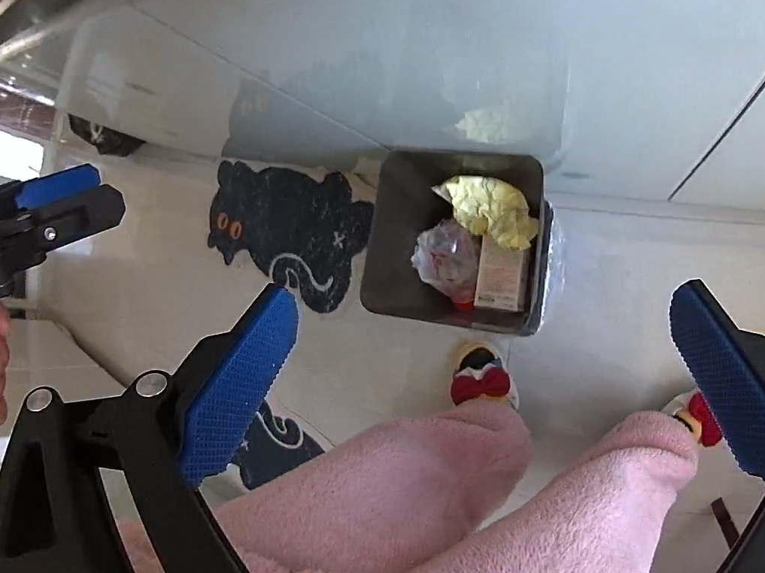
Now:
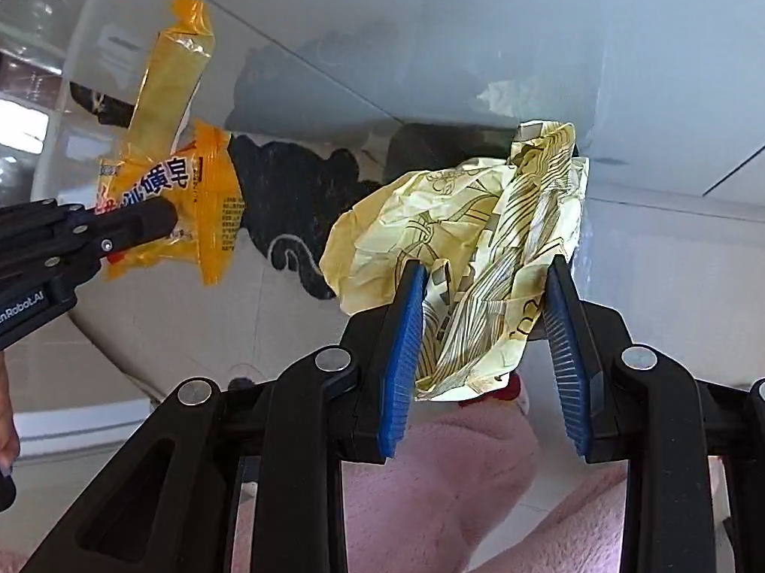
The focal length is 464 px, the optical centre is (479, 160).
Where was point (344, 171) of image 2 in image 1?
[337, 193]
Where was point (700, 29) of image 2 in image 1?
[621, 75]
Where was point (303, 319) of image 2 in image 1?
[306, 333]
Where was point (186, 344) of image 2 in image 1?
hidden
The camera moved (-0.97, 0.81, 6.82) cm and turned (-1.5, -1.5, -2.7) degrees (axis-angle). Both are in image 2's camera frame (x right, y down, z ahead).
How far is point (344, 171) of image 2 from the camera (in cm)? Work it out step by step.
Match in image 1: (337, 193)
Lens distortion: small
Corrected for the turn = (337, 193) rotated by (1.5, 1.5, 2.7) degrees = (349, 174)
Disparity in x = 349 − 344 = 5 px, too small to triangulate
Depth ≈ 92.6 cm
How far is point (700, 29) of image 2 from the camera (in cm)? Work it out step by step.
Match in image 1: (621, 75)
Lens distortion: too large to triangulate
Depth ≈ 19.4 cm
